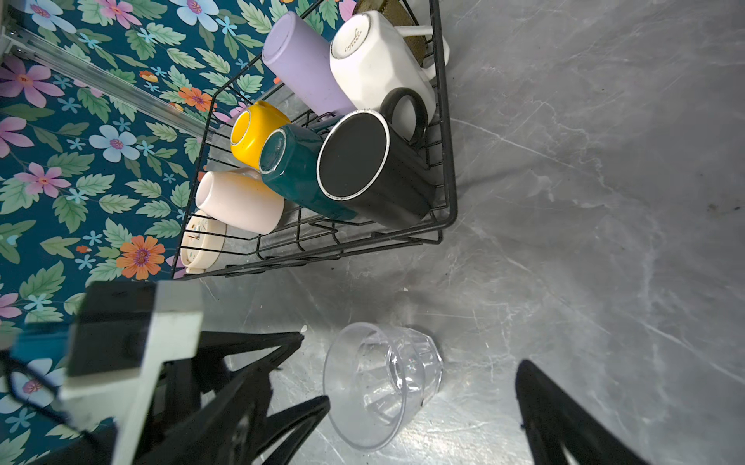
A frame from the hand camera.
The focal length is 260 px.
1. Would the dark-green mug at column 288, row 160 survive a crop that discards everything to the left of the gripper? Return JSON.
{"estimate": "no"}
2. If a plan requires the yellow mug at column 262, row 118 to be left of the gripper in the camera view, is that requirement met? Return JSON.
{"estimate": "yes"}
